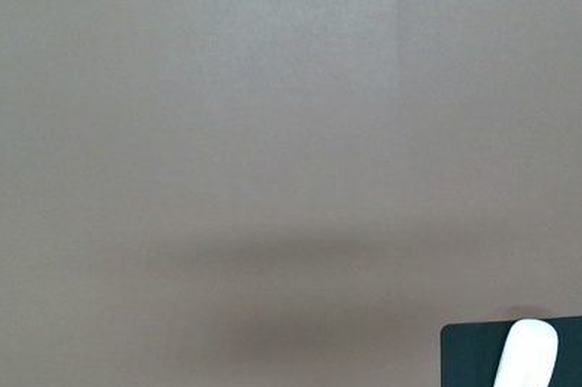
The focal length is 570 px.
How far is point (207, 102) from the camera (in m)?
0.56
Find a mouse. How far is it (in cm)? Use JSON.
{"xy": [527, 365], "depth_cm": 62.6}
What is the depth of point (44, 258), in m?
0.60
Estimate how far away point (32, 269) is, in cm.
60.6
